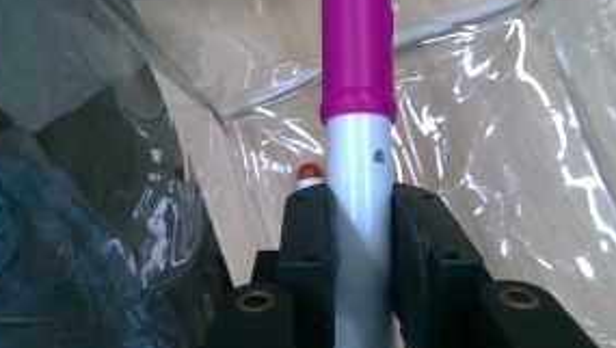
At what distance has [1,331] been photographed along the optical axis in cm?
23.3

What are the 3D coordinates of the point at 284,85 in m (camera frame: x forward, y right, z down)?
(0.284, -0.014, -0.053)

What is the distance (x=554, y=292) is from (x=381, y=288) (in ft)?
0.639

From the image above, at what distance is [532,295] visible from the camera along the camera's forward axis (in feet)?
0.226

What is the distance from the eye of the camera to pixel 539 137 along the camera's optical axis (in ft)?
0.855

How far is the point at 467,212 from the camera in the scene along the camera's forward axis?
258 mm

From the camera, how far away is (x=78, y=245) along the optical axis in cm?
31.6

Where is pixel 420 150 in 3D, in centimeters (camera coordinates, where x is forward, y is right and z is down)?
(26.8, 6.5, -1.4)

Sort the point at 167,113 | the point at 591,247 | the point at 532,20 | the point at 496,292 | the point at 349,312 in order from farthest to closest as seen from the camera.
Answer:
the point at 167,113 > the point at 532,20 > the point at 591,247 > the point at 349,312 > the point at 496,292

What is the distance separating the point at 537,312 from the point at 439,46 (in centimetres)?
23.7

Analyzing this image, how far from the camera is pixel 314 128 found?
279 millimetres

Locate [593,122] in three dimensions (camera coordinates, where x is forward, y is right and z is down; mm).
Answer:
(258, 159, -29)

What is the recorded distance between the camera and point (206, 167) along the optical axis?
284 millimetres

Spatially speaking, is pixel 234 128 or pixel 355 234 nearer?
pixel 355 234

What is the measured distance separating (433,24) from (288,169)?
120 millimetres

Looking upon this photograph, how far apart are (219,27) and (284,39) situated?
0.141 ft

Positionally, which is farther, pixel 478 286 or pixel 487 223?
pixel 487 223

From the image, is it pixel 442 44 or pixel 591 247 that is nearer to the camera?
pixel 591 247

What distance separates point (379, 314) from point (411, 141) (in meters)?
0.189

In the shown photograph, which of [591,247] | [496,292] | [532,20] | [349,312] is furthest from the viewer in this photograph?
[532,20]

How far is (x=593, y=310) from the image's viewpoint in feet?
0.788

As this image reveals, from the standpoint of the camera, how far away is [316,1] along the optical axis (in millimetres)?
294

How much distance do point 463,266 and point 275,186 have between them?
20.9 cm
